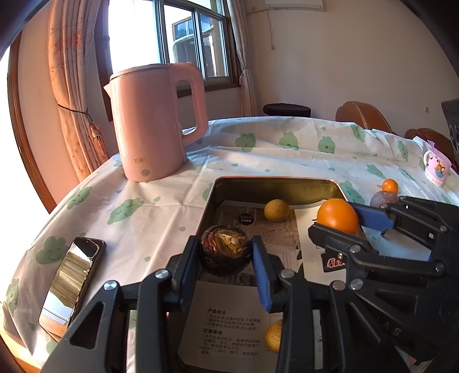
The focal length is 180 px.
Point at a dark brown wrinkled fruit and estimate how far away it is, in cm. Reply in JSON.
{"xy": [225, 253], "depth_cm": 10.3}
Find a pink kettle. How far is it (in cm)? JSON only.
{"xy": [150, 139], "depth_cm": 27.7}
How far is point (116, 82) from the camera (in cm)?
20.6
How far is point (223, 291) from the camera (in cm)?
13.8
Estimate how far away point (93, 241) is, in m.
0.18
